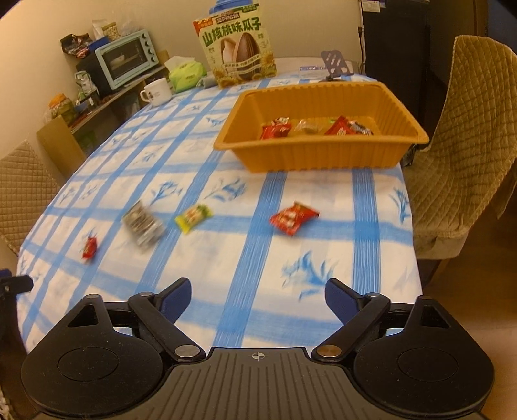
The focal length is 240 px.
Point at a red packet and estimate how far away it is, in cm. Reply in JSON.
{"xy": [293, 217], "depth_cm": 26.2}
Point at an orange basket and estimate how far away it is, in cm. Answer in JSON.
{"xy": [323, 151], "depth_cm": 29.2}
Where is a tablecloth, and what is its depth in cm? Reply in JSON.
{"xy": [226, 258], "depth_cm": 26.5}
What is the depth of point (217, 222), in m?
0.303
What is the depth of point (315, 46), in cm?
103.0
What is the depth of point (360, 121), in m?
0.394
